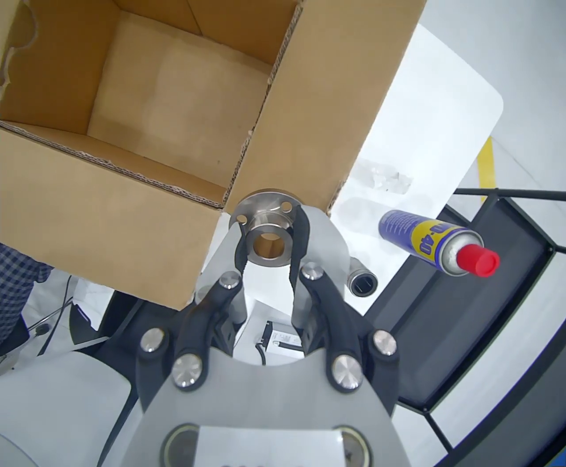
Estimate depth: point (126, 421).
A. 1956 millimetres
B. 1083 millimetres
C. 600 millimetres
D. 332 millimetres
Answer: D
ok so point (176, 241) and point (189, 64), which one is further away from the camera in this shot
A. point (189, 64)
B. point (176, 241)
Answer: A
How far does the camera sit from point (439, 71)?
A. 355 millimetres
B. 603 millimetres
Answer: A
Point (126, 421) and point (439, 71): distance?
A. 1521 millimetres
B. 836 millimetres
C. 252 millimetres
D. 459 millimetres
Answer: B
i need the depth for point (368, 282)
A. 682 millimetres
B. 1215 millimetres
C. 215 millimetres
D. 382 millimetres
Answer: D
